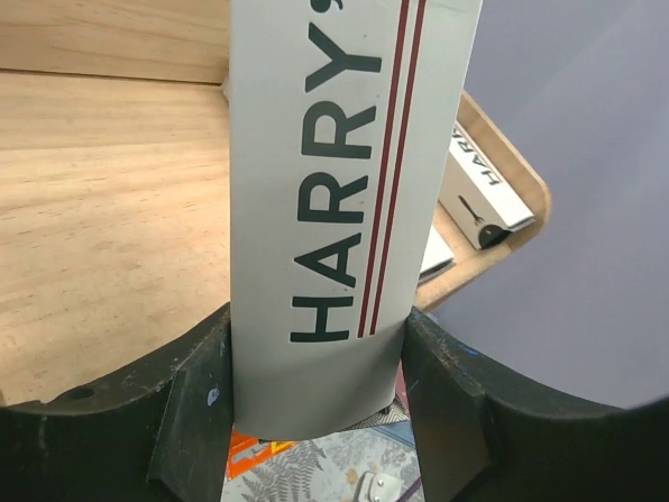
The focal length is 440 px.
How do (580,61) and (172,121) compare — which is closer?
(172,121)

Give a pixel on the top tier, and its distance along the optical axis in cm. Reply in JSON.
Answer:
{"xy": [88, 212], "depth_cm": 17.7}

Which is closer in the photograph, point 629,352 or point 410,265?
point 410,265

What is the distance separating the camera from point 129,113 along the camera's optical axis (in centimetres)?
22.2

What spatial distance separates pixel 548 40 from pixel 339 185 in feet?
2.75

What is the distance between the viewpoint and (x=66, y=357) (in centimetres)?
14.3

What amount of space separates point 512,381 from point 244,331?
0.07 meters

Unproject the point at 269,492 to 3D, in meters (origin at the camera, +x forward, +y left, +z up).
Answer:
(0.572, 0.086, -0.321)

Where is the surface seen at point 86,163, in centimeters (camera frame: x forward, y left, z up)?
(19.1, 10.9, 3.8)

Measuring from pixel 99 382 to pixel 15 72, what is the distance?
187 mm

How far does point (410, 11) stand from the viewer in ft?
0.29

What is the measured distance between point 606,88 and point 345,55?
0.80 meters

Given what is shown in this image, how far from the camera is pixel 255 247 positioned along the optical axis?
10.5cm

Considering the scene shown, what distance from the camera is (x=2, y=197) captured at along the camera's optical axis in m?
0.16

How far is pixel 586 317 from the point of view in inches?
30.03

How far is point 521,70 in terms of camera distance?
80.8 cm

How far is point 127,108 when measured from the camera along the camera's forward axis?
223 mm

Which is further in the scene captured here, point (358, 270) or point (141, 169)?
point (141, 169)
